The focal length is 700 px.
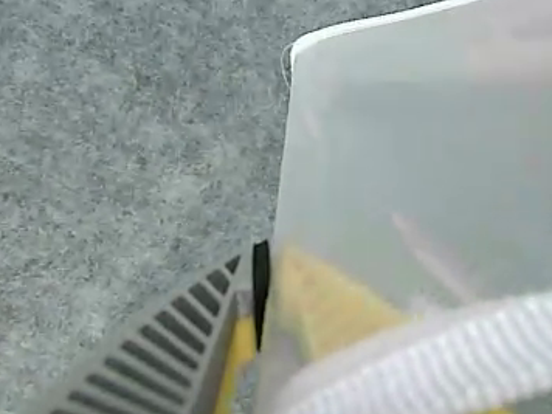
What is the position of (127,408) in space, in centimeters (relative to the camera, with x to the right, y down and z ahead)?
(-1.5, 2.0, 7.2)

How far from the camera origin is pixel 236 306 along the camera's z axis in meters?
0.094

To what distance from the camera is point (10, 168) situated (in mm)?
258

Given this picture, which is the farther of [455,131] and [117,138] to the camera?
[117,138]

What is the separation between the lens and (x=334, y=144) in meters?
0.197

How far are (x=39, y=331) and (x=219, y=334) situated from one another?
20.3cm

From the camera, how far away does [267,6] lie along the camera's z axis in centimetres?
25.2

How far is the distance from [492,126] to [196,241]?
120mm

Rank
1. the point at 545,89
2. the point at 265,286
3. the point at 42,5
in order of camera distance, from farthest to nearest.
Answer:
the point at 42,5, the point at 545,89, the point at 265,286

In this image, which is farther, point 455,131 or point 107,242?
point 107,242

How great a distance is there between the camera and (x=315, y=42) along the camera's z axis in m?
0.244

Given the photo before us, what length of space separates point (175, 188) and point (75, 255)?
44 mm

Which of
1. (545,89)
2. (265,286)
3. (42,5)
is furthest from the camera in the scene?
(42,5)

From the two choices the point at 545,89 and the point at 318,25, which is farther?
the point at 318,25

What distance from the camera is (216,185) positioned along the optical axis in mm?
263

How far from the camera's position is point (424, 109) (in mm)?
199

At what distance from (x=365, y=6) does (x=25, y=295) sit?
164mm

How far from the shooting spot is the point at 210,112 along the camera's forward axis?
258mm

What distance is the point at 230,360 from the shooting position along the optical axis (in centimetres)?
8.9

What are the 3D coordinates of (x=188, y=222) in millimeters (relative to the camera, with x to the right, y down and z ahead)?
(-33, 6, 265)

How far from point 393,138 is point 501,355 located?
134 mm

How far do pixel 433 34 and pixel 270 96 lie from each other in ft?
0.238

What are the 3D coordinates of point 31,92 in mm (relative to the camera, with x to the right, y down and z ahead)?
(-87, -41, 254)
